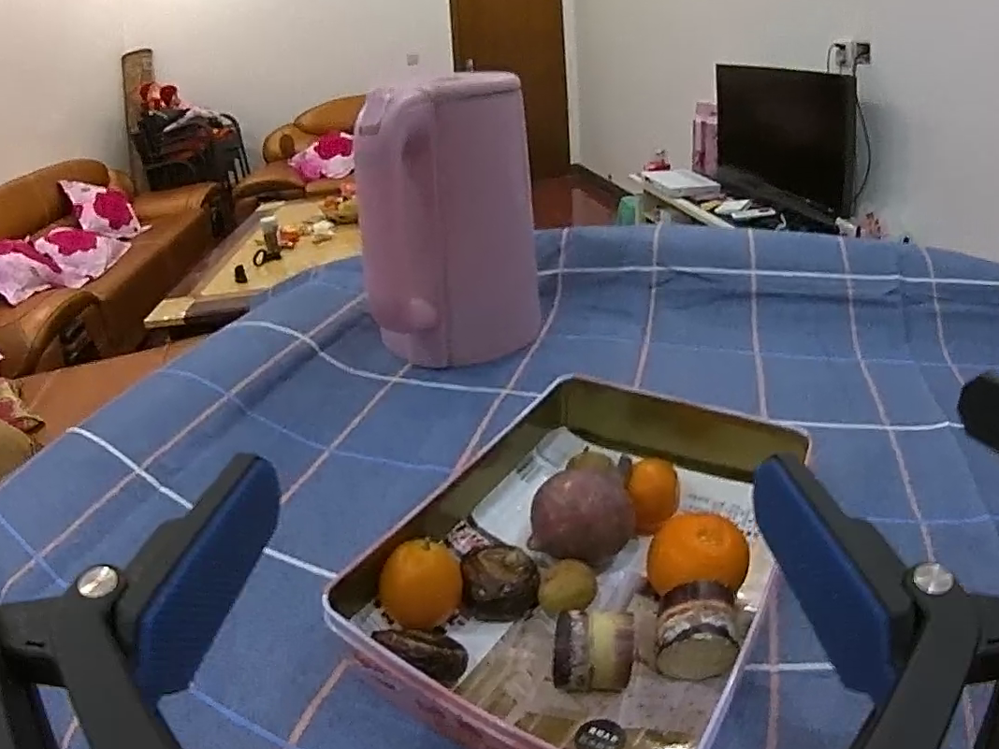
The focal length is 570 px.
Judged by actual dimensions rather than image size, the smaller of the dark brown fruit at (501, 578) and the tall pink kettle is the dark brown fruit.
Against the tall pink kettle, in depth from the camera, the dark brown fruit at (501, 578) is closer.
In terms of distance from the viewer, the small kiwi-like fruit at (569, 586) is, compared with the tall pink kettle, closer.
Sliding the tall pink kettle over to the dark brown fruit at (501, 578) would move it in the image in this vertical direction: down.
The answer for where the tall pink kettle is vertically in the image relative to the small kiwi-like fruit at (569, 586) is up.
